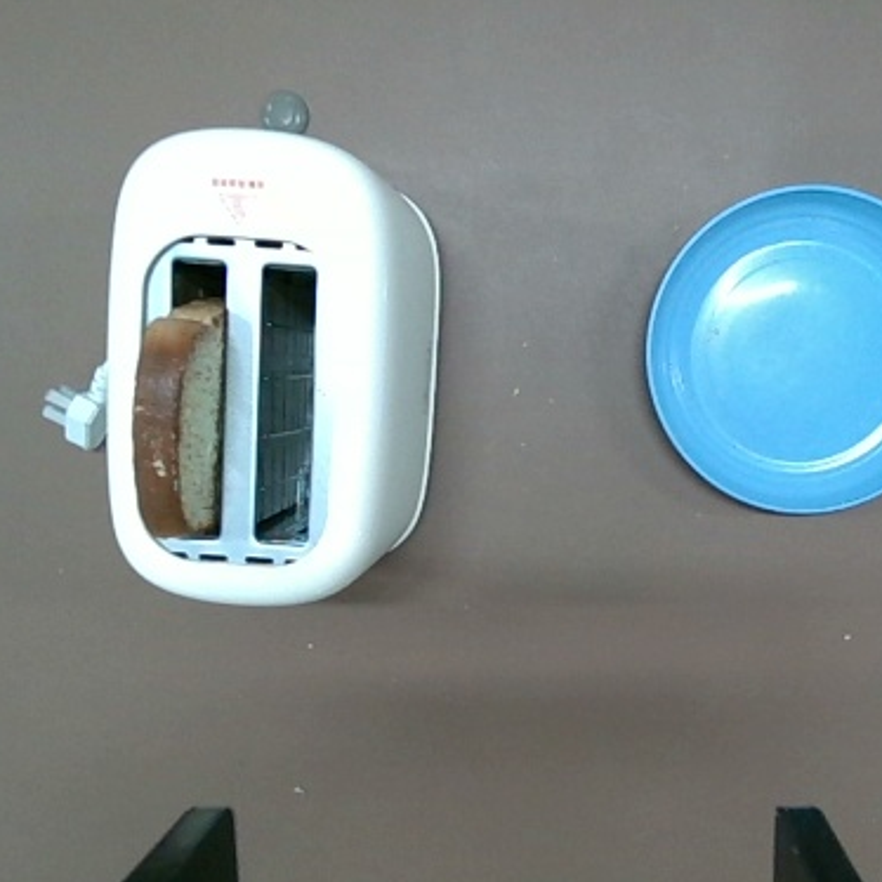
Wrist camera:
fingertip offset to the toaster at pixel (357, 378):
left by 0.085 m, up by 0.087 m, forward by 0.260 m
